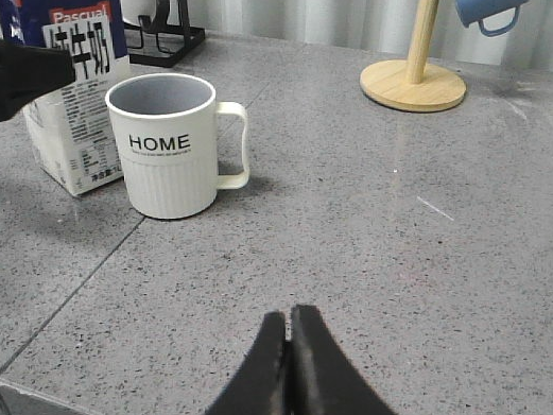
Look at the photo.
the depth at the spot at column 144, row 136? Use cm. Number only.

38.2

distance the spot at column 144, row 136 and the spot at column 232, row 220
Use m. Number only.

0.100

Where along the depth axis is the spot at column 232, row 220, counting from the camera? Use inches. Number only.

17.1

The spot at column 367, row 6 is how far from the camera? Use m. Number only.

0.767

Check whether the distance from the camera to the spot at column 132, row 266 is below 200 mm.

Nope

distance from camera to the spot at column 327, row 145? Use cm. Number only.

53.6

